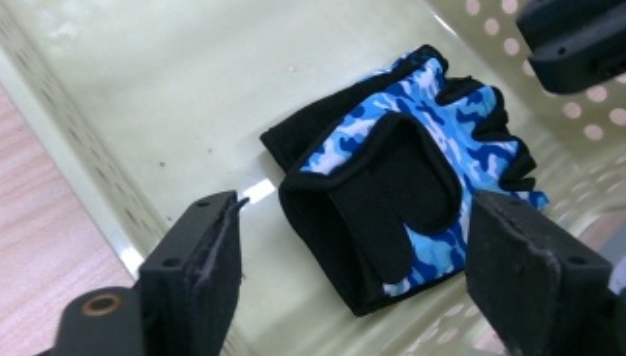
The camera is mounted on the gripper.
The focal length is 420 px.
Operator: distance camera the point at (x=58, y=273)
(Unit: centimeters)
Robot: 17.3
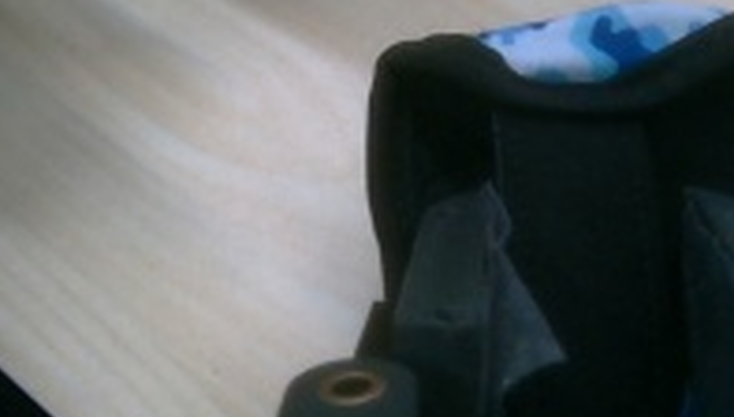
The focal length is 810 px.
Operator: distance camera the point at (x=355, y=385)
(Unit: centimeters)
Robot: 7.0
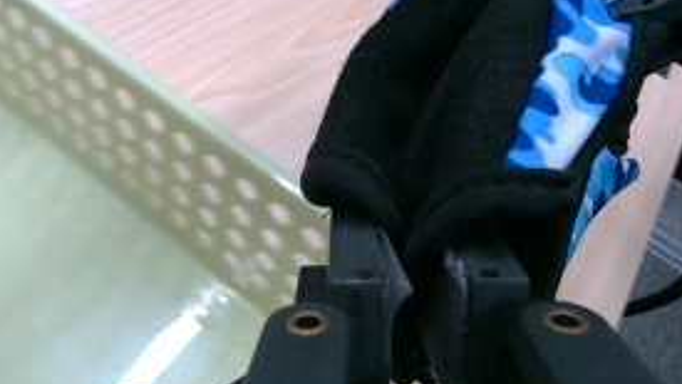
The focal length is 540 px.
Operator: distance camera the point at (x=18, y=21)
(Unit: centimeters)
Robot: 22.2
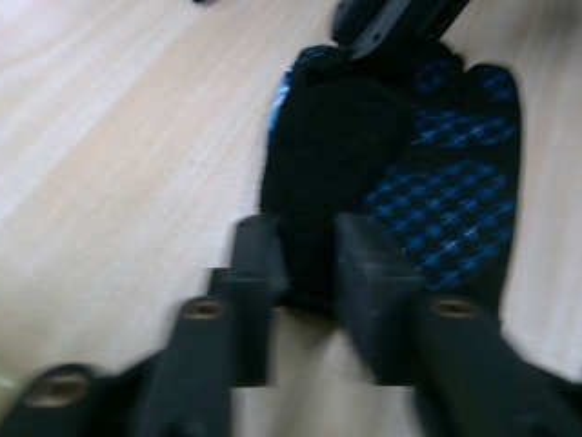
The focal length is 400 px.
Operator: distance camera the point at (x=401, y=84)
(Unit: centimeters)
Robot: 14.2
